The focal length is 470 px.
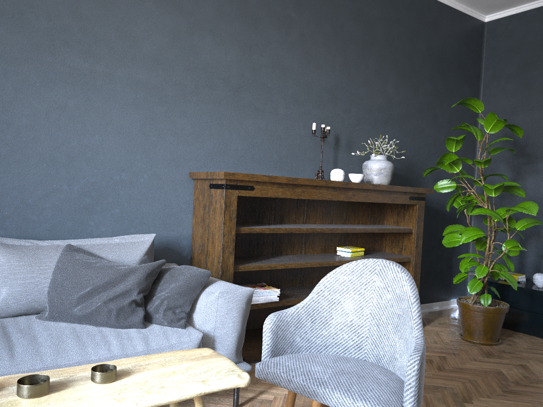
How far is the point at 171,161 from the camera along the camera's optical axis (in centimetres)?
297

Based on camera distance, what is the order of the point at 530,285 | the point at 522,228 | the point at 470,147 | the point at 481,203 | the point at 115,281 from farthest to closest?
the point at 470,147, the point at 530,285, the point at 481,203, the point at 522,228, the point at 115,281

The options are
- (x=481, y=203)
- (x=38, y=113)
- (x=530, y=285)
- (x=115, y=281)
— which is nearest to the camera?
(x=115, y=281)

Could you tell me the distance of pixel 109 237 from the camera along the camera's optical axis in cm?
277

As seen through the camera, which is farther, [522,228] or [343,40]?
[343,40]

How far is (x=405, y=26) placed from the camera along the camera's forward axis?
4.15m

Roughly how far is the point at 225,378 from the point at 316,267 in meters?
2.43

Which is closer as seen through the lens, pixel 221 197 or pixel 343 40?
pixel 221 197

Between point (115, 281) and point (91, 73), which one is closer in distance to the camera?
point (115, 281)

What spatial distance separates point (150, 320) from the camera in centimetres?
220

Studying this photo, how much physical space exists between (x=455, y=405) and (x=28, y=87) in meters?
2.80

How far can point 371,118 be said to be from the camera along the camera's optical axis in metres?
3.98

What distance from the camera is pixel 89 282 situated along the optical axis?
2.12 metres

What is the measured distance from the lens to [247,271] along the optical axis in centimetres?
329

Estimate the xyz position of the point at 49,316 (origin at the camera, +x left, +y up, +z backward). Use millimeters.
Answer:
(995, -470, -2103)

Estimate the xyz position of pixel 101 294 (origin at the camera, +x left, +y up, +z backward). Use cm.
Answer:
(76, -38, -211)

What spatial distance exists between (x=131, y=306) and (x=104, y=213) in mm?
823

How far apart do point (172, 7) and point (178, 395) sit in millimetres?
2479

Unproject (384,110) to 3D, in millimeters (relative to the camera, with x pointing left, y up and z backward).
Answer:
(-978, 869, -4061)

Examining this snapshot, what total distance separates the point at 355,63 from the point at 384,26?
497mm

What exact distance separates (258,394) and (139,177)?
4.70 ft

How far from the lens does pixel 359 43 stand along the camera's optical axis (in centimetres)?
384

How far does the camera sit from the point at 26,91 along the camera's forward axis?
8.13 ft
